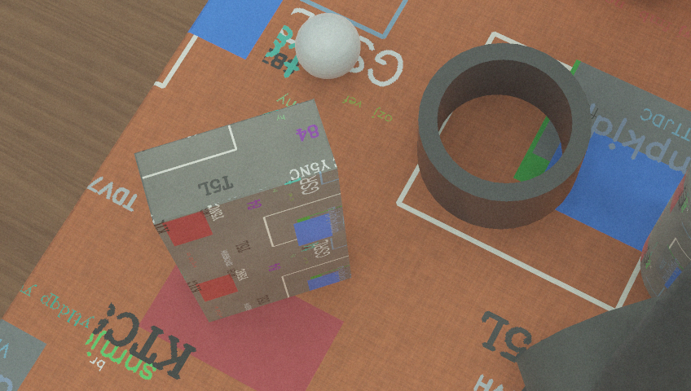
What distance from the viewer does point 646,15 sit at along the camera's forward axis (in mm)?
783

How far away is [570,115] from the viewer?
0.713 metres

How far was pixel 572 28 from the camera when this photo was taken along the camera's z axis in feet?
2.565

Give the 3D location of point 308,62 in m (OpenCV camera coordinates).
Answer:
(-0.022, -0.079, 0.750)

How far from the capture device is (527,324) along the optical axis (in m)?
0.718

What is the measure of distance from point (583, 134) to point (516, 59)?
5.9cm

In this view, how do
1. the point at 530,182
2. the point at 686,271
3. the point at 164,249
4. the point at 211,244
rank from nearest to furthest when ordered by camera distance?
the point at 686,271 < the point at 211,244 < the point at 530,182 < the point at 164,249

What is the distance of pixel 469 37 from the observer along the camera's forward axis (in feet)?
2.568

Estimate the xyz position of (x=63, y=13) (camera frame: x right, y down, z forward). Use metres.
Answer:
(-0.416, -0.269, 1.861)

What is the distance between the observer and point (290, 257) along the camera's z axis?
2.174 feet

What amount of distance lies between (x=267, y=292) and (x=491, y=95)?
186 mm

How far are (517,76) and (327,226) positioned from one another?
0.175 metres

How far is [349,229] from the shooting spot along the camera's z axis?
2.436 feet

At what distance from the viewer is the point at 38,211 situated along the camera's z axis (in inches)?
69.09

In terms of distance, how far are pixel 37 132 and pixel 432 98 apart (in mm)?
1185

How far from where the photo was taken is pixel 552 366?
577 millimetres

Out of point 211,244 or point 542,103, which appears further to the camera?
point 542,103

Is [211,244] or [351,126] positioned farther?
[351,126]

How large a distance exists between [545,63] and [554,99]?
0.025 metres

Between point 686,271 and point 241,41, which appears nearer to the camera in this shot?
point 686,271

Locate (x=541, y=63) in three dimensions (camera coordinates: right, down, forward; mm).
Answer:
(112, -76, 722)

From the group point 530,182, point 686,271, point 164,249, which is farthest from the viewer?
point 164,249

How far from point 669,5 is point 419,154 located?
7.53 inches
